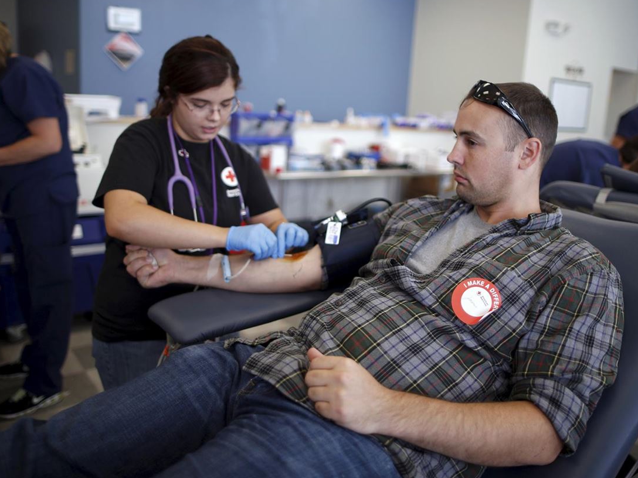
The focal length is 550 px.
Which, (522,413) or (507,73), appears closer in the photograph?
(522,413)

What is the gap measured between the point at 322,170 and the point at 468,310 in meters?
2.97

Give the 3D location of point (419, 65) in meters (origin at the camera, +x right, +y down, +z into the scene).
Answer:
(1.14, -1.96, 6.32)

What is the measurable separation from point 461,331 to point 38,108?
63.2 inches

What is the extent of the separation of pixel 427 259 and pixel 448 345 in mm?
269

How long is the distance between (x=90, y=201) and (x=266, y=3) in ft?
9.68

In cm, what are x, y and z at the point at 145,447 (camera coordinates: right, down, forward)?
(-30, 36, 94)

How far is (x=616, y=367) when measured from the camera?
3.32 ft

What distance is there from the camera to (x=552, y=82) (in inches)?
237

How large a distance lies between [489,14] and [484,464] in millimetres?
5850

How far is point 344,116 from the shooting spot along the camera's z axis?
18.8 feet

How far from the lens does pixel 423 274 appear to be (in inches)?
48.7

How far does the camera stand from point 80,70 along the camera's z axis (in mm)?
4017

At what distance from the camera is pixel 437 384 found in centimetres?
104

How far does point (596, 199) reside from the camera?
173 centimetres

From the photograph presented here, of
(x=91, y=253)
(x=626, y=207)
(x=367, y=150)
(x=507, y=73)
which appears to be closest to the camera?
(x=626, y=207)

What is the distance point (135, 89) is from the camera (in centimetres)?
429

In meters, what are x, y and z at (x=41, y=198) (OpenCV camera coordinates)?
(-1.00, -0.15, 1.98)

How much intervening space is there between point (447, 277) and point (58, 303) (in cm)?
151

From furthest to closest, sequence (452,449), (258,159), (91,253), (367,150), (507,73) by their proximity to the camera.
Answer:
(507,73) → (367,150) → (258,159) → (91,253) → (452,449)

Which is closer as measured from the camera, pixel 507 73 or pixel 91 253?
pixel 91 253

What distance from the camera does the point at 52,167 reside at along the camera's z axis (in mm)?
2006

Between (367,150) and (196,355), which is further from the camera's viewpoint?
(367,150)
